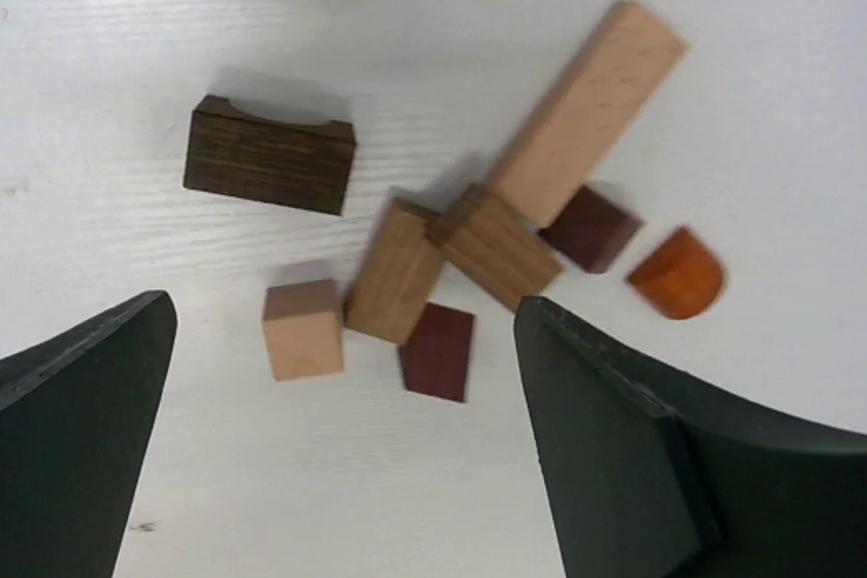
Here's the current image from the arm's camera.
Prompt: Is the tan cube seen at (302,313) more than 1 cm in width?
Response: Yes

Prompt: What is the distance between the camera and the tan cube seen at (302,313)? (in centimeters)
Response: ~26 cm

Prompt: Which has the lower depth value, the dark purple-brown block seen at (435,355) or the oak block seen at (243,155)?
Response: The oak block

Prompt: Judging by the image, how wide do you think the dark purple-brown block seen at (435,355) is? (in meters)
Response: ~0.03 m

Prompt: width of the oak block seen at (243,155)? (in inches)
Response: ~1 in

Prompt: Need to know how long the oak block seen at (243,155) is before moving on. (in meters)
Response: ~0.06 m

